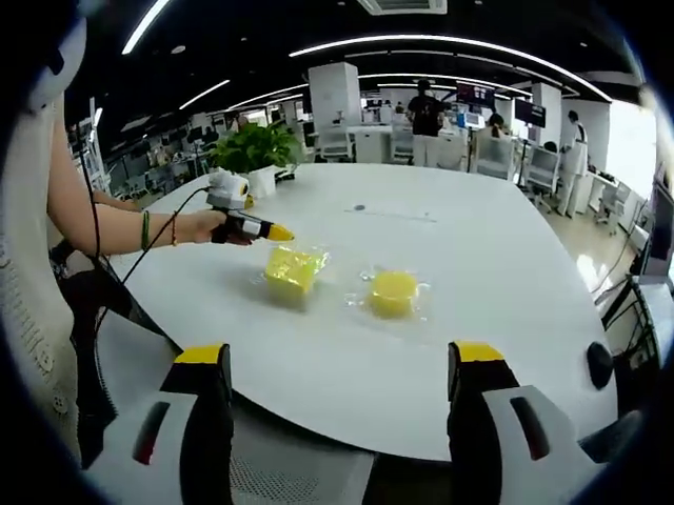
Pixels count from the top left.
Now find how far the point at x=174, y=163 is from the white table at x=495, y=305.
About 637.6 centimeters.
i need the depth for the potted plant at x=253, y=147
I'd estimate 69.2 centimeters.
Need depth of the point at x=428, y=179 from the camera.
Its depth is about 90.4 centimeters.
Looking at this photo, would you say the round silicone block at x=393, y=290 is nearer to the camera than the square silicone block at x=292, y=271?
Yes
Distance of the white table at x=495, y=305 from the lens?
I'd estimate 32.8 centimeters.
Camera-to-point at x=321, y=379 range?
Looks like 27.1 centimeters.
